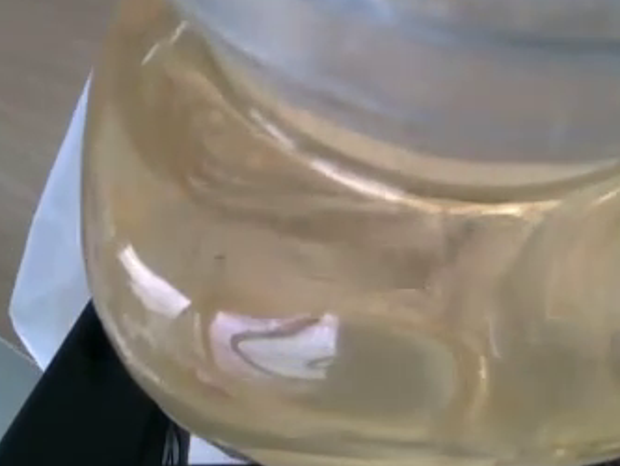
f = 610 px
Q: Which sits further from the lens, the spot at x=25, y=205 or the spot at x=12, y=34? Use a full sentence.
A: Depth comparison of the spot at x=12, y=34 and the spot at x=25, y=205: the farther is the spot at x=12, y=34.
Q: Would you say the spot at x=64, y=109 lies more than 190 millimetres from where the camera is?
A: yes
Q: What's the range from the camera to the spot at x=4, y=137, in mm? No need to be exact. Use a full sentence.
A: The spot at x=4, y=137 appears at a camera distance of 424 millimetres.
Q: Range to the spot at x=73, y=8, in mm? No need to be exact. Use a full sentence.
A: The spot at x=73, y=8 lies at roughly 455 millimetres from the camera.
Q: How much distance lies between the spot at x=25, y=205 and the spot at x=73, y=8, point to point, in mm? No need to be exact. Use a full sentence.
A: The straight-line distance between the spot at x=25, y=205 and the spot at x=73, y=8 is 166 millimetres.
